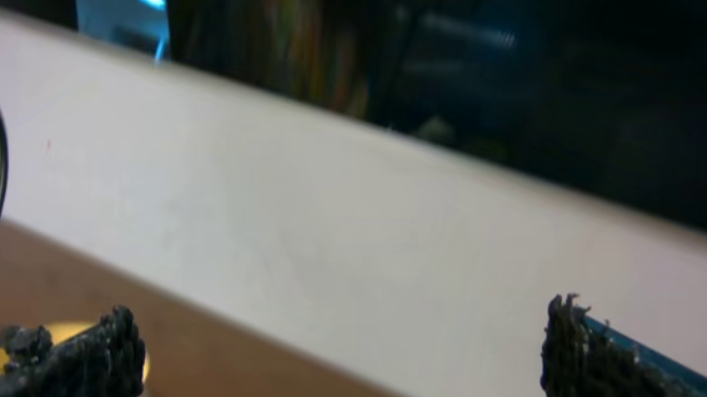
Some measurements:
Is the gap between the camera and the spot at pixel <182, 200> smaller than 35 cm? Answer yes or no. no
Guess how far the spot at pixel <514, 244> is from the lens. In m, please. 0.610 m
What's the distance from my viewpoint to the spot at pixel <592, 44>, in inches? 25.2 in
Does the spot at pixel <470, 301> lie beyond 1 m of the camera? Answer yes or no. no
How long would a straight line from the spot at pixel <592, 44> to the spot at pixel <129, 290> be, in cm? 84.4 cm
